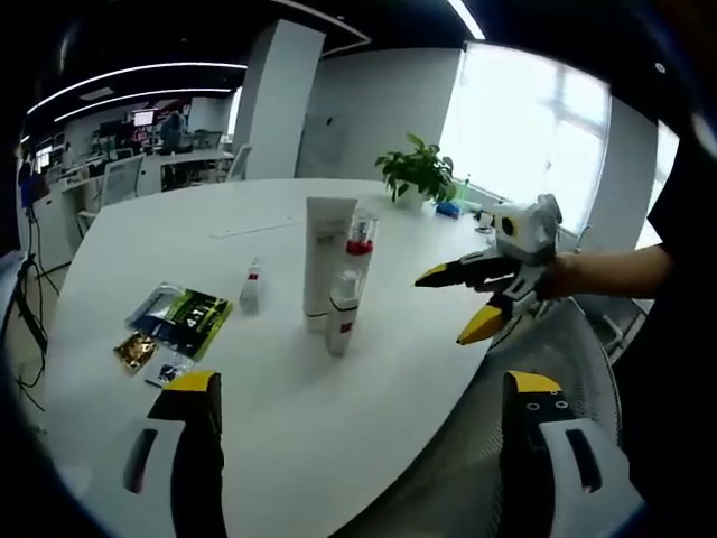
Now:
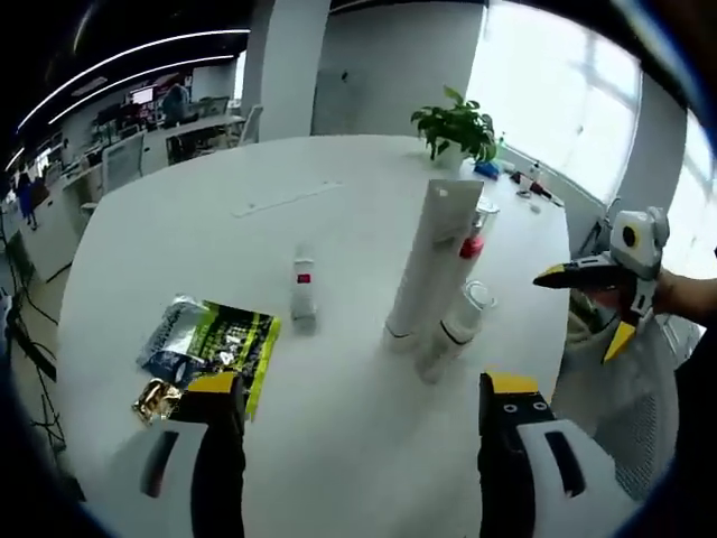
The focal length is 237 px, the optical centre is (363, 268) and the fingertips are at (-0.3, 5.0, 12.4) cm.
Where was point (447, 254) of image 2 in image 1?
[332, 249]
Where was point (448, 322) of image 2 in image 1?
[333, 295]
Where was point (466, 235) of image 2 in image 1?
[349, 237]
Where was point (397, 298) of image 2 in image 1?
[304, 286]
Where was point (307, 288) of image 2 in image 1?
[254, 283]
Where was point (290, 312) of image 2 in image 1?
[239, 296]
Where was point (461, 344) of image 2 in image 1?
[343, 311]
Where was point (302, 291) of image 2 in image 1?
[250, 284]
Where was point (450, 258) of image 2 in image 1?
[337, 254]
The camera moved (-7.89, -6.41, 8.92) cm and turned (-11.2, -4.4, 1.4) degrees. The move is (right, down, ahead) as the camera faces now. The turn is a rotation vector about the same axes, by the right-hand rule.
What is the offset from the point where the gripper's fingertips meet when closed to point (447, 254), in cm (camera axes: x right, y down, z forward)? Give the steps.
Match in image 1: (332, 249)
Lens distortion: small
With the camera's turn undone = (332, 249) rotated by (11.2, 4.4, -1.4) degrees = (349, 202)
Shift in x = 349 - 447 = -98 px
Pixels from centre = 349 - 363 = -14 px
Depth = (focal length * move right - pixels from centre * move ahead) / shift = (237 * (-7.89) - (-14) * 8.92) / (-98) = (-1869.93 - (-124.88)) / (-98) = -1745.05 / (-98) = 17.8 cm
Right of the camera ~ 6.6 cm
Down from the camera ~ -1.0 cm
From the fingertips = (right, down, depth) - fingertips = (6.6, -1.0, 17.8) - (-0.3, 5.0, 12.4) = (6.9, -6.0, 5.4) cm
Between the fingers? no
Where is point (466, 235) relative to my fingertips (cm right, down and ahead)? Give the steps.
Match in image 1: (349, 237)
Lens distortion: too large to triangulate
Depth ~ 17.6 cm
Right of the camera ~ 8.3 cm
Down from the camera ~ -2.6 cm
From the fingertips = (right, down, depth) - fingertips = (8.3, -2.6, 17.6) - (-0.3, 5.0, 12.4) = (8.6, -7.6, 5.2) cm
Between the fingers? no
